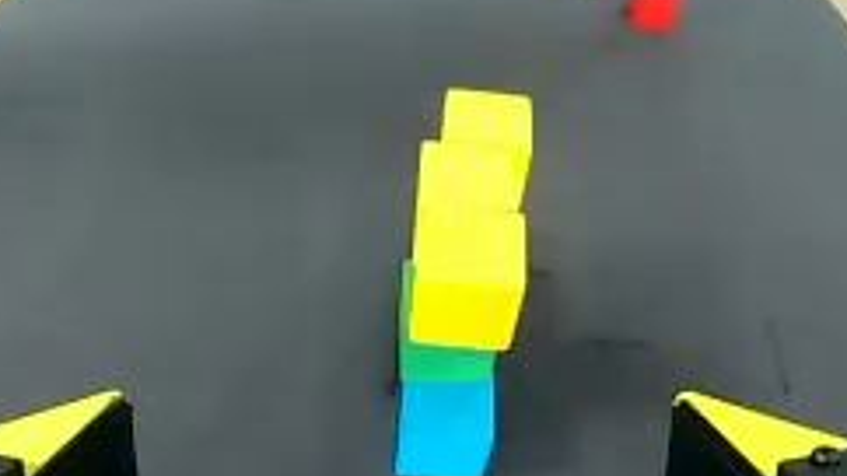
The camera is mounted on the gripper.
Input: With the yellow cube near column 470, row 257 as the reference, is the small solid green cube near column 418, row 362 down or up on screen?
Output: down
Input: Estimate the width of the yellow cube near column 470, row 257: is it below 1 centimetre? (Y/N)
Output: N.
